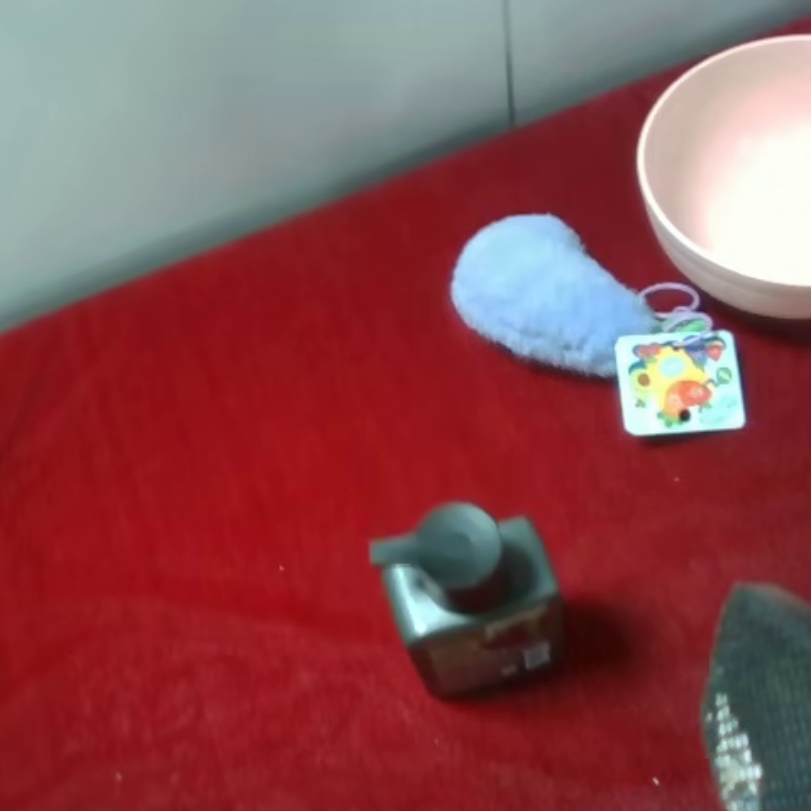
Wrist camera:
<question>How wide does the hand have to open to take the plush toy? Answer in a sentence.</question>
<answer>Width-wise, the plush toy comes in at 59 millimetres.</answer>
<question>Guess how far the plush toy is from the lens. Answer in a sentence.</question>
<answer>In camera coordinates, the plush toy has a depth of 497 millimetres.</answer>
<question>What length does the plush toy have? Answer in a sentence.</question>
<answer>Measured end to end, the plush toy is approximately 96 millimetres.</answer>
